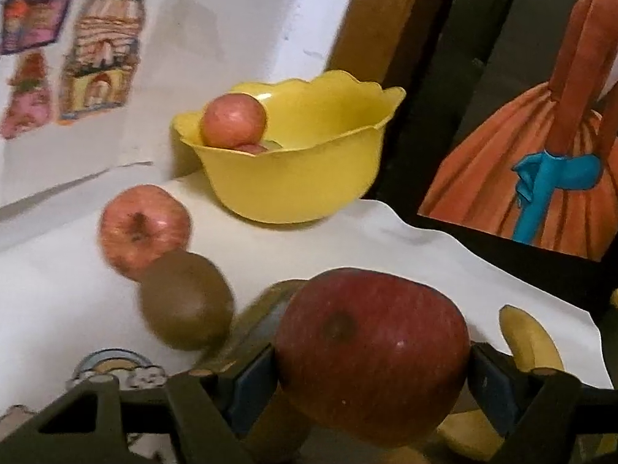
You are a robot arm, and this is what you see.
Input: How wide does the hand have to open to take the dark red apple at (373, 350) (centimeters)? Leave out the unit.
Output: 5.9
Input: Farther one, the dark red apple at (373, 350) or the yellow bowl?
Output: yellow bowl
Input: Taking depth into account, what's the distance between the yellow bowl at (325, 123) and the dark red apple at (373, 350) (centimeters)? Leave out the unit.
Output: 41.1
